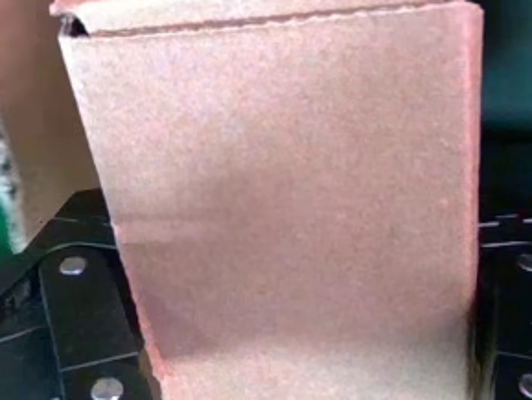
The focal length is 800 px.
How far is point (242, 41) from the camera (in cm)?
10.6
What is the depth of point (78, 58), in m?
0.110
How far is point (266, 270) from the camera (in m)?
0.124
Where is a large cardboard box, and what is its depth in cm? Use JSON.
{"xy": [269, 41], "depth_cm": 10.5}
